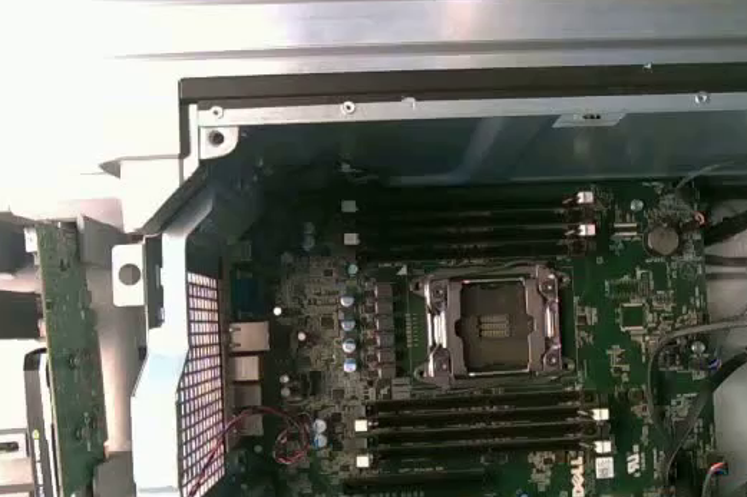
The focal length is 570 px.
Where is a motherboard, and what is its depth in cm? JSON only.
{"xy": [463, 331], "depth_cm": 36.0}
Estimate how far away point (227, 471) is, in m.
0.319
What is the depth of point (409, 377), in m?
0.361
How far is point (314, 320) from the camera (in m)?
0.360
